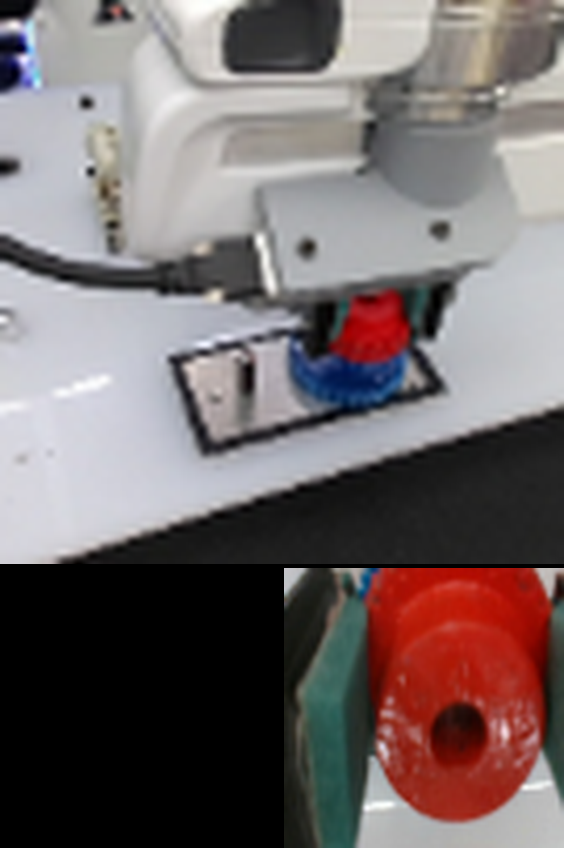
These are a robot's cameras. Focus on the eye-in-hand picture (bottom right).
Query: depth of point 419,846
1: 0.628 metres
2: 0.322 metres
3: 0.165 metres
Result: 2
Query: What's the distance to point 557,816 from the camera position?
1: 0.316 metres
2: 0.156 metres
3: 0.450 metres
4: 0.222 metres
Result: 1
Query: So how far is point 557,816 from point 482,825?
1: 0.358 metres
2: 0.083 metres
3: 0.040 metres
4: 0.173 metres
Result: 2
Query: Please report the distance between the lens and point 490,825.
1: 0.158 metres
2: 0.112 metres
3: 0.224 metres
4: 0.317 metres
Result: 4
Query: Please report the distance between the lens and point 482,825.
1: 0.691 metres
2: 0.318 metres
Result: 2
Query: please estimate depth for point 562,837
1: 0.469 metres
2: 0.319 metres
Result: 2
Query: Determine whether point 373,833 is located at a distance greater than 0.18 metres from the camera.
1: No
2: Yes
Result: 2
